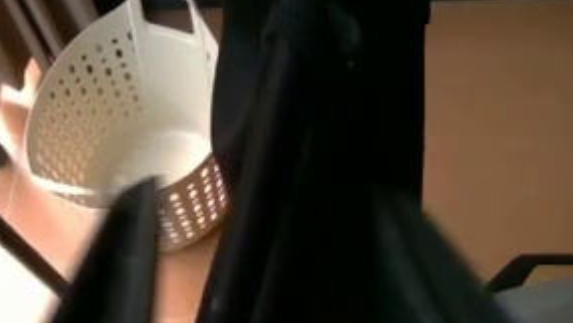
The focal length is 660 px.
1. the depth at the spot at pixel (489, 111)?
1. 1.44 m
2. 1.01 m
1
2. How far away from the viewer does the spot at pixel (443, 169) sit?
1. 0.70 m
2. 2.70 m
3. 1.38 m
3
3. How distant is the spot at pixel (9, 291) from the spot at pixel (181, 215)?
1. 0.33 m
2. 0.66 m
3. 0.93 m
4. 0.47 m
4
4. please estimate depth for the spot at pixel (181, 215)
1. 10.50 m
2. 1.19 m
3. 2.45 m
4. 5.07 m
2
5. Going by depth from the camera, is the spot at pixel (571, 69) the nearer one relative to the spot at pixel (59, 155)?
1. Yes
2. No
2
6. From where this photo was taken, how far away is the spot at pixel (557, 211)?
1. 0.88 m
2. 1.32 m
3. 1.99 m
2
